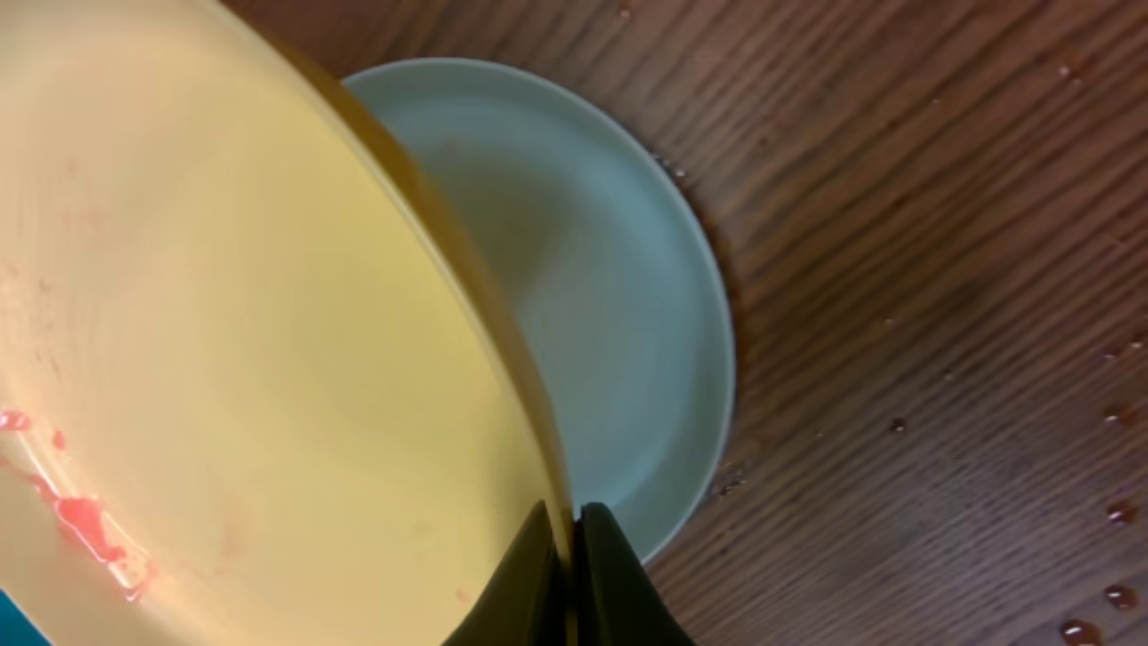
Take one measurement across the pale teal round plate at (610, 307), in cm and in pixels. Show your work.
Real size: about 15.2 cm
Opposite edges: (471, 59), (705, 492)
Size in pixels = sqrt((705 - 471)^2 + (492 - 59)^2) = 492 px
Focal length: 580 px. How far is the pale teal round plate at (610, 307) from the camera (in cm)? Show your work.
Distance = focal length * real size / size in pixels = 580 * 15.2 / 492 = 17.9 cm
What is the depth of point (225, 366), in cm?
12.1
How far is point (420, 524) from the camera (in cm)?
11.4
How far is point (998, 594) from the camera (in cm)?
18.2
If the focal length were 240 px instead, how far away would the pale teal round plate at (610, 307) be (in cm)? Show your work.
Distance = focal length * real size / size in pixels = 240 * 15.2 / 492 = 7.4 cm
